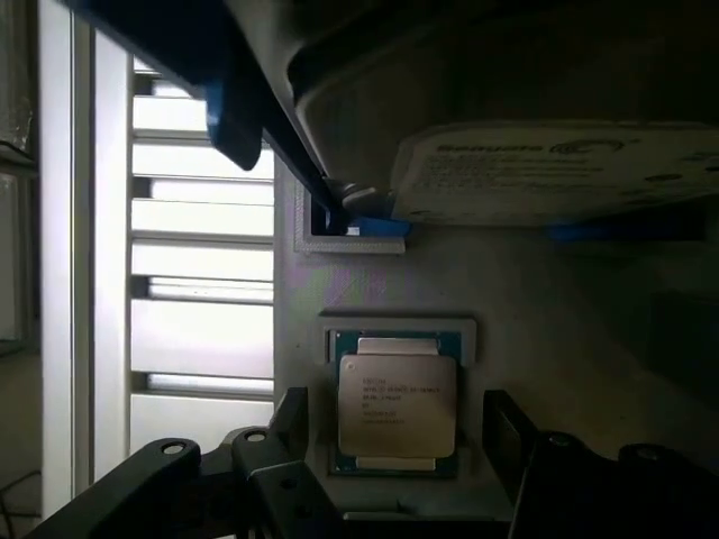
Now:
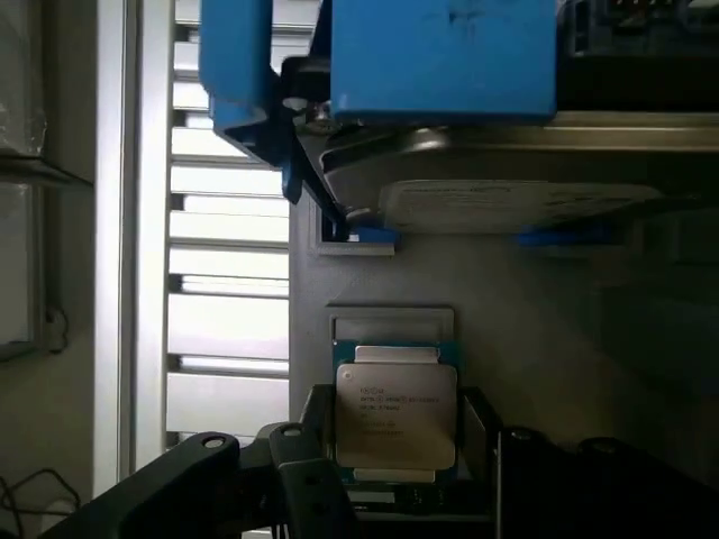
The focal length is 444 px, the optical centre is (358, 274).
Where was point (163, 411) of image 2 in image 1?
[126, 434]
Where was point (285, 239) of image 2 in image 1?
[270, 233]
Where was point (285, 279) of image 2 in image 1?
[270, 281]
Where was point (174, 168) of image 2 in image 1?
[137, 147]
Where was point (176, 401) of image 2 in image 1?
[142, 424]
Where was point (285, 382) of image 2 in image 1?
[269, 404]
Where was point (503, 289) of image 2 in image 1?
[536, 294]
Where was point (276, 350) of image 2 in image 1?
[259, 367]
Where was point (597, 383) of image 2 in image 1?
[648, 408]
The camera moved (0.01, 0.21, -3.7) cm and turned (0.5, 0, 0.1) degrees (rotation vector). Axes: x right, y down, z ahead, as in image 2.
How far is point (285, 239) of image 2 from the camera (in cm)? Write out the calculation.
Same point in image 1: (270, 233)
Lens distortion: small
Without the rotation = (270, 233) rotated by (-0.5, 0, -0.1) degrees = (270, 237)
Disparity in x = 270 − 285 = -15 px
Pixels from centre = 270 − 358 = -88 px
Depth = (focal length × move right − pixels from centre × move ahead) / disparity = (444 × 0.01 − (-88) × (-3.7)) / (-15) = (4.44 − 325.6) / (-15) = -321.16 / (-15) = 21.4 cm
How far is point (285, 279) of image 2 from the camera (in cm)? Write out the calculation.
Same point in image 1: (270, 281)
Lens distortion: small
Without the rotation = (270, 281) rotated by (-0.5, 0, -0.1) degrees = (270, 285)
Disparity in x = 270 − 285 = -15 px
Pixels from centre = 270 − 358 = -88 px
Depth = (focal length × move right − pixels from centre × move ahead) / disparity = (444 × 0.01 − (-88) × (-3.7)) / (-15) = (4.44 − 325.6) / (-15) = -321.16 / (-15) = 21.4 cm
